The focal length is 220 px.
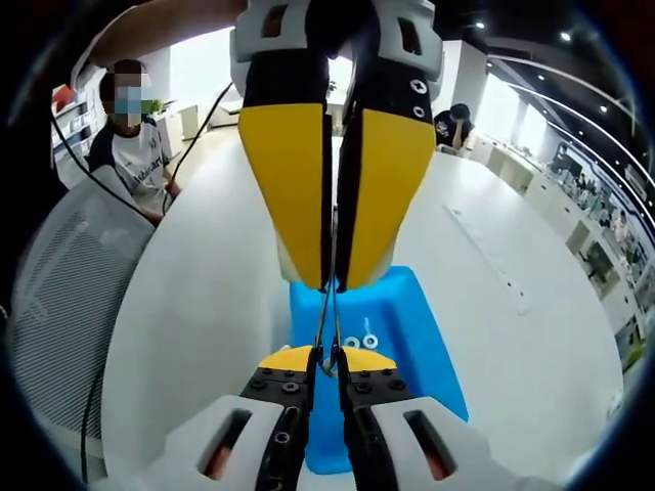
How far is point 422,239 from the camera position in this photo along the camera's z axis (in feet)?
1.082

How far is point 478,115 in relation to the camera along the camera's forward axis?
8.708 ft

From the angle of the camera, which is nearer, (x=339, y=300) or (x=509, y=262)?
(x=339, y=300)

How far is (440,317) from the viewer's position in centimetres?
22.7

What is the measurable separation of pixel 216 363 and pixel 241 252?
0.152 metres

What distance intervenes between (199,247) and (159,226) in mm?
119

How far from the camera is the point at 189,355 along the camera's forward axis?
16.5cm

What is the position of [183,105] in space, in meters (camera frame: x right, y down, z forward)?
(-2.718, -2.703, 2.659)

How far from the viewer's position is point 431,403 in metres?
0.054

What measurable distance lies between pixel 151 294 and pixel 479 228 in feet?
1.911

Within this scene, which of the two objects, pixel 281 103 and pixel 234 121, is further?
pixel 234 121

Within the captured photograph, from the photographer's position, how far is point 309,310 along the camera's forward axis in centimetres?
21.9

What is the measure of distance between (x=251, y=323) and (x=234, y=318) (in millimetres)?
19

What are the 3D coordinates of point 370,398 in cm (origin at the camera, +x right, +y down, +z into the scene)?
(1.5, 5.2, 6.3)

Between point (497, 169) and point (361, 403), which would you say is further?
point (497, 169)

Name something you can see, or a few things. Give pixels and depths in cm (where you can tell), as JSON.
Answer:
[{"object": "container", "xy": [415, 348], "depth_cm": 18.3}, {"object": "person", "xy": [129, 142]}]

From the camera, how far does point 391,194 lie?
5.2cm

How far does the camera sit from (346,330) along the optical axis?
207 mm
